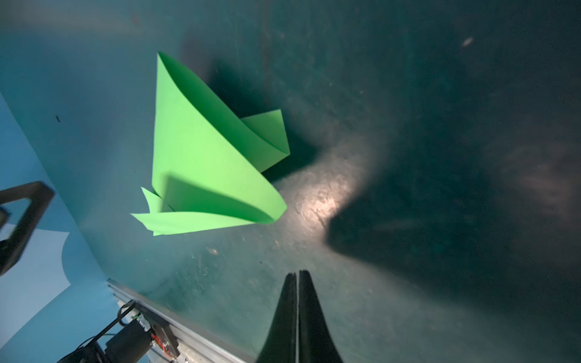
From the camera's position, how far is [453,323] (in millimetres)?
82

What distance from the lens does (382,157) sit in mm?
75

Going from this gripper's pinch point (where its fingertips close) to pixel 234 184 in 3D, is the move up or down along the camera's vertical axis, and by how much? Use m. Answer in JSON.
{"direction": "up", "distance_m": 0.044}

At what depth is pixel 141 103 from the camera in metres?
0.153

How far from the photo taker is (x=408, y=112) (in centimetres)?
6.6

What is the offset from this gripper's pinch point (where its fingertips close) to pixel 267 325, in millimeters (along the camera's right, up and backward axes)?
(-18, -70, -73)

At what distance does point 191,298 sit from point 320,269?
213 millimetres

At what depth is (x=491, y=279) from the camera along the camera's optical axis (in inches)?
2.76

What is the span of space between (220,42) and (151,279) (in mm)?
361

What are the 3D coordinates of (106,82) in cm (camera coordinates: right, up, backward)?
(-15.7, 6.9, -17.2)

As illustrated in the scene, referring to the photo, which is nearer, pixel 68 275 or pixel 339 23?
pixel 339 23

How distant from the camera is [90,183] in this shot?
12.51 inches

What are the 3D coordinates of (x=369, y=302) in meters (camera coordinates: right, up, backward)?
(0.039, -0.062, -0.101)

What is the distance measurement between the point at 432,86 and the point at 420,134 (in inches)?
0.54

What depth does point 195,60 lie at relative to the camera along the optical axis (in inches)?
4.30

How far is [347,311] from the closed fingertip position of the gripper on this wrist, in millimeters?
44

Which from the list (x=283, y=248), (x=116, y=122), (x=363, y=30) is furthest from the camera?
(x=116, y=122)

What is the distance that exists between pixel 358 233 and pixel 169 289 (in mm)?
306

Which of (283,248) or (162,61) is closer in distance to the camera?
(162,61)

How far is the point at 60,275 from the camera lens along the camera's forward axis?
53.7 cm

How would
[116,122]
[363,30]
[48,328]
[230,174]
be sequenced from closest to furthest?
[363,30]
[230,174]
[116,122]
[48,328]

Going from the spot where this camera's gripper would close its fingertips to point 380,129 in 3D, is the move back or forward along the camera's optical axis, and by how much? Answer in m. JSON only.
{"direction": "back", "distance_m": 0.022}

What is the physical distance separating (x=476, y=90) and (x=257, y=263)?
142 mm

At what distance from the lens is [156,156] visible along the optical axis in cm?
11.9

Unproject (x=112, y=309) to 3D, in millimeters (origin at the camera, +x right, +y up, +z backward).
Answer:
(-535, -393, -608)

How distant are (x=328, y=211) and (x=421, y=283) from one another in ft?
0.151

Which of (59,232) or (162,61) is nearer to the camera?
(162,61)
